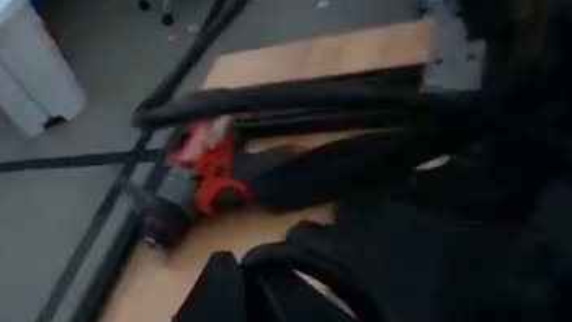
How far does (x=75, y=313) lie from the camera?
495 mm

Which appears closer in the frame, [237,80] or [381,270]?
[381,270]

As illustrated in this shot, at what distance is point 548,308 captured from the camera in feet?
0.360

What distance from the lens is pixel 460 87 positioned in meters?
0.528

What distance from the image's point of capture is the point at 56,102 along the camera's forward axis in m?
2.547

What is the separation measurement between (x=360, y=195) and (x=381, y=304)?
0.087ft

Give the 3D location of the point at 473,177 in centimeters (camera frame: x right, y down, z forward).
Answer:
(4.3, 0.4, 13.1)

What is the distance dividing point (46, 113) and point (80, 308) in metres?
2.349

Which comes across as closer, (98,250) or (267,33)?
(98,250)

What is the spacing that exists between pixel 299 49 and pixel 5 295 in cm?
167.2

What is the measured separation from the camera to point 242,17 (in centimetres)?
271.2

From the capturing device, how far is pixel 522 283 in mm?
108

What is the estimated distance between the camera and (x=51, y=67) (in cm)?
245.0

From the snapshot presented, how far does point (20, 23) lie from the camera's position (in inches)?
88.88

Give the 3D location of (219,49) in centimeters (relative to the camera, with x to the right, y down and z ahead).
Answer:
(-32.6, -53.3, 256.1)

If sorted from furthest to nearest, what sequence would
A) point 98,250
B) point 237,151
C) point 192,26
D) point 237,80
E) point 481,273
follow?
point 192,26
point 98,250
point 237,80
point 237,151
point 481,273

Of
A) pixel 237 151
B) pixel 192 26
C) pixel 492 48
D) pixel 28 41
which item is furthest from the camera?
pixel 192 26

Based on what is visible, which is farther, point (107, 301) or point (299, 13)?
point (299, 13)

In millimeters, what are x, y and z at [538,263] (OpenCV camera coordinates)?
(48, 20, 109)

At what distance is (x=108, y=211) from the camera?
198.2 centimetres

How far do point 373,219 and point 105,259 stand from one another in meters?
0.470

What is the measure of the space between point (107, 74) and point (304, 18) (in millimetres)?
1124

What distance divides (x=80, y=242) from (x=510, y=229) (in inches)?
78.31
